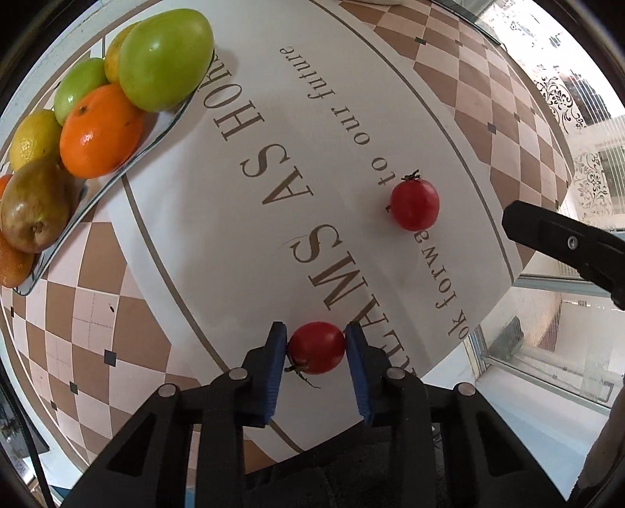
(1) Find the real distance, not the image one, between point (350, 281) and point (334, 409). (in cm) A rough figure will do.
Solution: It's about 9cm.
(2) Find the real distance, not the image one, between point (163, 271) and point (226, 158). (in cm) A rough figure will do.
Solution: It's about 8cm.
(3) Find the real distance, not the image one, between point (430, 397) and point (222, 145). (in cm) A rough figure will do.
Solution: It's about 17cm.
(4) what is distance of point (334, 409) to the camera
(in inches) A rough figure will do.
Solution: Point (334, 409) sits about 5in away.
